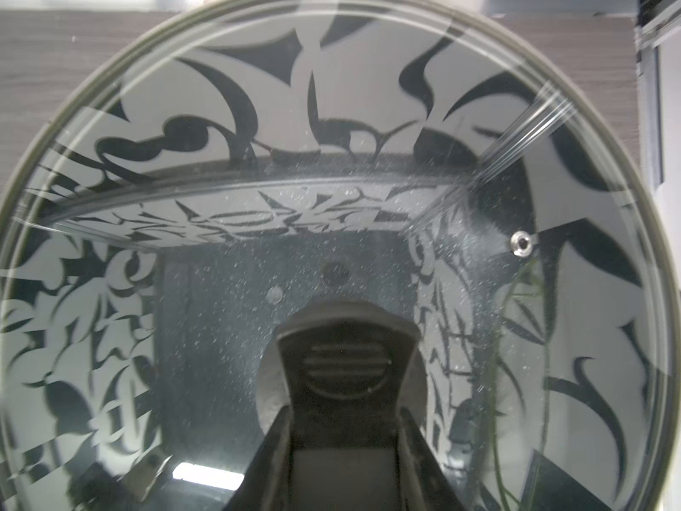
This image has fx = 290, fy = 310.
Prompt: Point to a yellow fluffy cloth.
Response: I can't tell, because I don't see any yellow fluffy cloth.

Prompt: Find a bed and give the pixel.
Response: I can't spot any bed.

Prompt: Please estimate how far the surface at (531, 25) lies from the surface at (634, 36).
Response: 9.3 centimeters

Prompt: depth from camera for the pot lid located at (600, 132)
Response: 9.6 centimeters

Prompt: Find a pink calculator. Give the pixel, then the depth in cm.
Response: I don't see the pink calculator anywhere in the frame.

